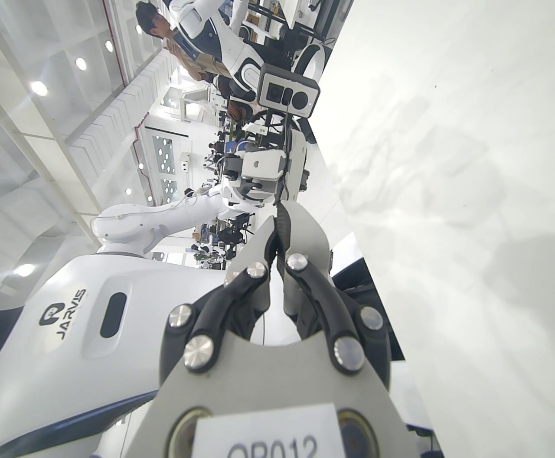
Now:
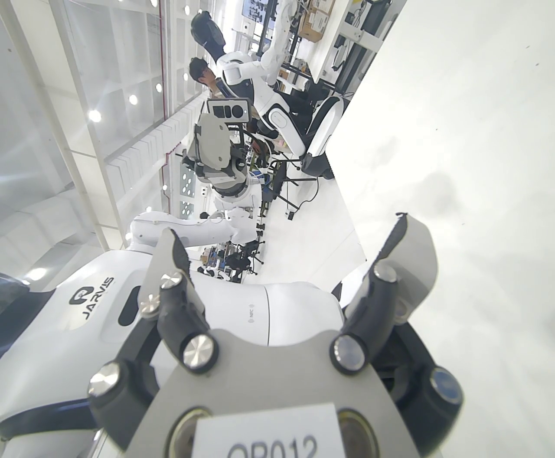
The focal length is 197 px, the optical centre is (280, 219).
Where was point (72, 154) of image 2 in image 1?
[24, 137]
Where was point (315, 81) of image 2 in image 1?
[291, 26]
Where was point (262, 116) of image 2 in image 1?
[233, 75]
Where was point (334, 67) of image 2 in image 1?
[311, 7]
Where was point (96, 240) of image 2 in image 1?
[79, 230]
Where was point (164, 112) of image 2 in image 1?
[123, 77]
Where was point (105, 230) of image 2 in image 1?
[86, 218]
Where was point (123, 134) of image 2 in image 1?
[79, 108]
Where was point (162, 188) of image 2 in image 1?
[139, 167]
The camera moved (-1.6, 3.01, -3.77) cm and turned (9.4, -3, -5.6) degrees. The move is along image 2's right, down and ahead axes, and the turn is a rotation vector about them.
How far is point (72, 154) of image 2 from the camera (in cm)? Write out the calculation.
Match in image 1: (24, 137)
Lens distortion: too large to triangulate
Depth by eye ≈ 392.2 cm
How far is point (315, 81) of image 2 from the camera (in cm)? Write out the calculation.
Match in image 1: (291, 26)
Lens distortion: small
Without the rotation = (291, 26) rotated by (-9.4, 3, 5.6) degrees = (314, 82)
Disparity in x = 314 - 315 = -1 px, too small to triangulate
Depth by eye ≈ 125.5 cm
